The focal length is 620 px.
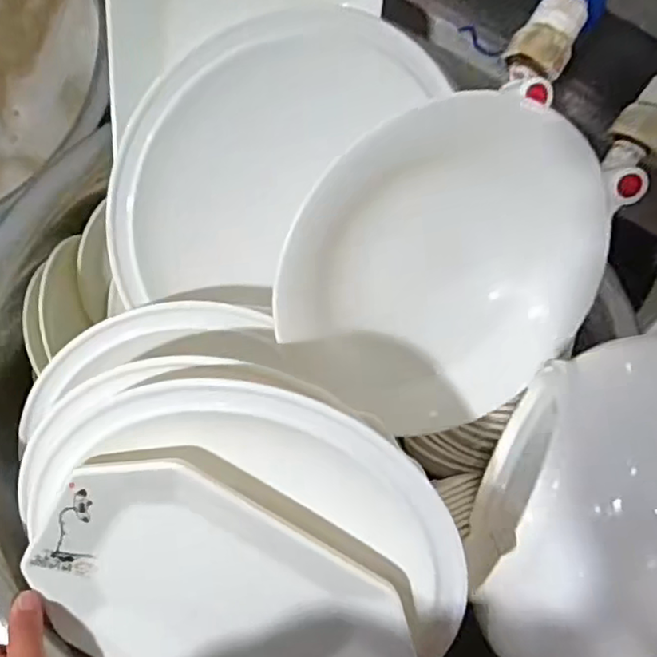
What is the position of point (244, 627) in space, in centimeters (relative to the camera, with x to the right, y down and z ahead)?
(-6.0, 21.9, 42.4)

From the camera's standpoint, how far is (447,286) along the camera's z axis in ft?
1.62

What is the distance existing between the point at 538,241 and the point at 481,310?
0.06 m

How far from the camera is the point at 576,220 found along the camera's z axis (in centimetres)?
49.0

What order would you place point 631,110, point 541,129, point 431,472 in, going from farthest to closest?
point 431,472
point 631,110
point 541,129

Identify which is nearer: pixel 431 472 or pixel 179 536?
pixel 179 536

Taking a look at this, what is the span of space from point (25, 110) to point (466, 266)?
1.736 ft

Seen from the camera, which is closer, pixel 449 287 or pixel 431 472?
pixel 449 287

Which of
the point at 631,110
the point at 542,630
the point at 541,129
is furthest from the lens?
the point at 631,110

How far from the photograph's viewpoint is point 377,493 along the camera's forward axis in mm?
378

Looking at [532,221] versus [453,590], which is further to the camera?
[532,221]

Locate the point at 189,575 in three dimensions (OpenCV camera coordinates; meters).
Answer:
(-0.099, 0.178, 0.414)

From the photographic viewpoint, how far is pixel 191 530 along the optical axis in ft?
1.30

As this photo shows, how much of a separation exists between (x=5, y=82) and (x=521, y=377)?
0.63 meters

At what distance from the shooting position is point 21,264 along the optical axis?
1.553ft

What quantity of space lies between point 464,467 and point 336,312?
0.700ft

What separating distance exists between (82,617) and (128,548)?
6.9 cm

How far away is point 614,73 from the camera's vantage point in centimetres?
69.7

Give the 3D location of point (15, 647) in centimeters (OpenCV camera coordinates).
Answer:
(-21.0, 21.7, 36.2)

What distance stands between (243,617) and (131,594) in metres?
0.08

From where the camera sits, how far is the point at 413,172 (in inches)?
17.99

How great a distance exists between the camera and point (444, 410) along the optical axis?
508 mm

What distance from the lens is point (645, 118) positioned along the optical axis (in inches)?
20.82
